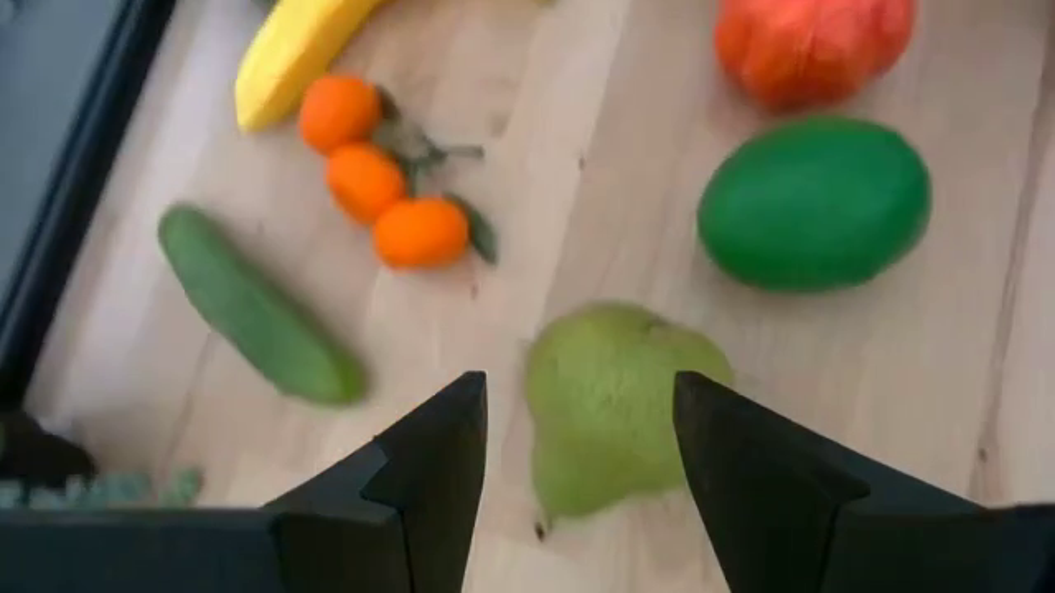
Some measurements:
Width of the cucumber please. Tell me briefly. The true width of the cucumber is 0.037 meters.
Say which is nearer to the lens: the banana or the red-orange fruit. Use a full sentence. For the banana versus the red-orange fruit, closer to the camera is the red-orange fruit.
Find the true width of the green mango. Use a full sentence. The real width of the green mango is roughly 0.082 meters.
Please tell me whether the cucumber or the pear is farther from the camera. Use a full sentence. Of the cucumber and the pear, the one sitting further away is the cucumber.
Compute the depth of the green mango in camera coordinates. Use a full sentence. Along the camera's viewing axis, the green mango is 0.185 meters out.
